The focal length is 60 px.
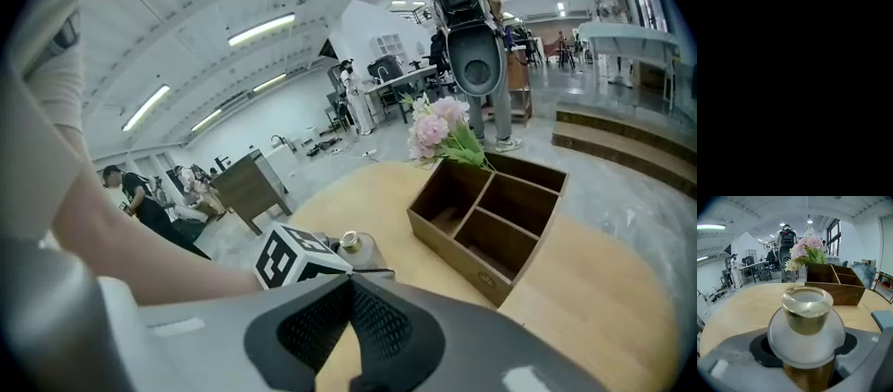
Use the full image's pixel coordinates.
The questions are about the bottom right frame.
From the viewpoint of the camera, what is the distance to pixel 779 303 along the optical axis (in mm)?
183

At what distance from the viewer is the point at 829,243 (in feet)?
11.337

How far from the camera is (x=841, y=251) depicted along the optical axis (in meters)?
2.053

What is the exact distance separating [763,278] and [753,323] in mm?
2773

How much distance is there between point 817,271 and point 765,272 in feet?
8.786

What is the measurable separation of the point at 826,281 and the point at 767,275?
2.598 meters

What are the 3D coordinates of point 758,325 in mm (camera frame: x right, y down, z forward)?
(-88, 72, 118)

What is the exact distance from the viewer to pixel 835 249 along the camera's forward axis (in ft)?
9.121

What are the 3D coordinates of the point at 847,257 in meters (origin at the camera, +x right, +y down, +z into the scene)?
(2.271, -1.700, 1.709)

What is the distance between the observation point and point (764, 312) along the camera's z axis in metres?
0.154

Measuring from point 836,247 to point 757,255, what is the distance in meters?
5.866

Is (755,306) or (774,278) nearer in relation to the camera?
(755,306)

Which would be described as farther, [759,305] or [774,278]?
[774,278]

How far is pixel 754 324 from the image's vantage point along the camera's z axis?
119 mm

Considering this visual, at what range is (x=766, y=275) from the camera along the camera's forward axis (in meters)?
2.309

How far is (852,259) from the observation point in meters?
1.438

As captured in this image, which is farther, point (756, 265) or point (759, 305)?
point (756, 265)
